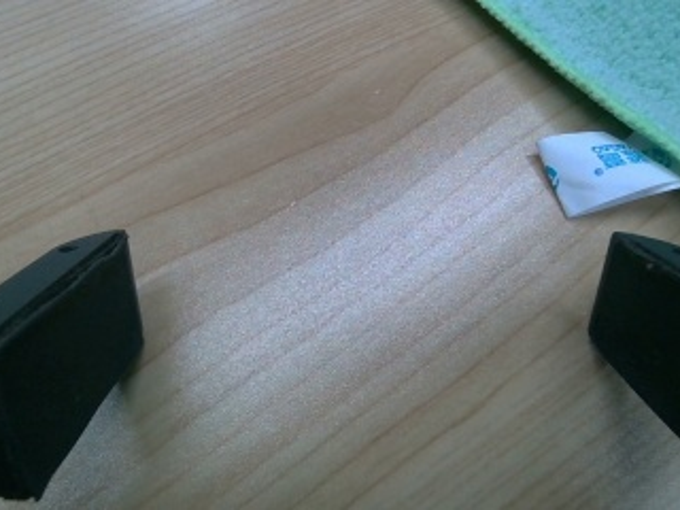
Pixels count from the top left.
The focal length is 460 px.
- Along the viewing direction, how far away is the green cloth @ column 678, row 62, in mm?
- 122 millimeters.
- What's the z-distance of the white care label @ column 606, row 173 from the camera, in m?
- 0.105 meters.
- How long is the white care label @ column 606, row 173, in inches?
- 1.2 inches.
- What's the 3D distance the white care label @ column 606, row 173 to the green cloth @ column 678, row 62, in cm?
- 4.8 centimeters.
